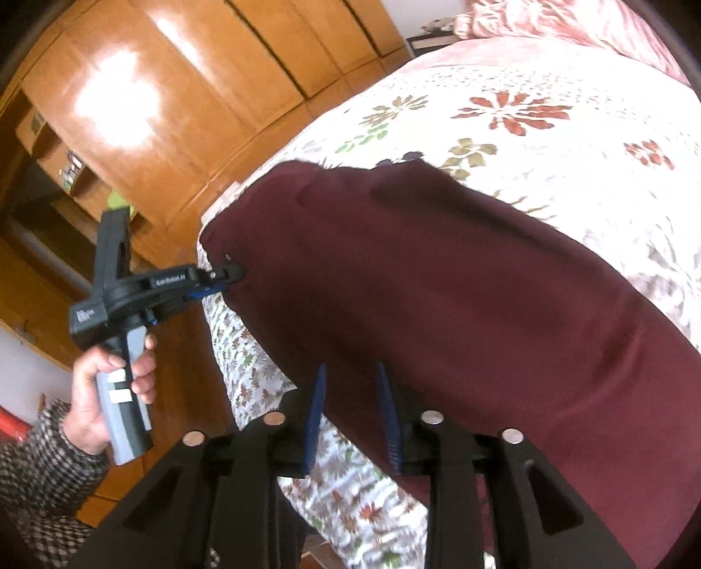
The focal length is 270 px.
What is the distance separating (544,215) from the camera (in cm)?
16.3

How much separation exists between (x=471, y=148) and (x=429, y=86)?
29.7cm

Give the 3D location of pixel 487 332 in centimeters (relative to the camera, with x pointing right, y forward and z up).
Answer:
(7.8, 13.8, -1.9)

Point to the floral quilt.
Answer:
(570, 131)

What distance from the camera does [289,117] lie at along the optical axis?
1343 millimetres

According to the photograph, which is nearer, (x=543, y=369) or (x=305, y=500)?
(x=543, y=369)

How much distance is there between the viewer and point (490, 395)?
0.395 ft

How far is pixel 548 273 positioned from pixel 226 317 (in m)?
0.31

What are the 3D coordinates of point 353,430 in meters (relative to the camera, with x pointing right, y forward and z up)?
(0.002, 0.150, -0.080)

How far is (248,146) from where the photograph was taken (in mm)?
1315

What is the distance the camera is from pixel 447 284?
0.16m

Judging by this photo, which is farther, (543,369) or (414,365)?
(414,365)

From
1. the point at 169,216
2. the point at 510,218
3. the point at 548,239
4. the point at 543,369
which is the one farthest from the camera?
the point at 169,216

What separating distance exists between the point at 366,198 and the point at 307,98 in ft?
5.35

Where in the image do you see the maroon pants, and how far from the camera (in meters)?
(438,280), 0.168 meters

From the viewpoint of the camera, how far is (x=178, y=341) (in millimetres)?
1581

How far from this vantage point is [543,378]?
0.11 metres

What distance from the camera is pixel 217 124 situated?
3.758 ft

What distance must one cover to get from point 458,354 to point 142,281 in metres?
0.22
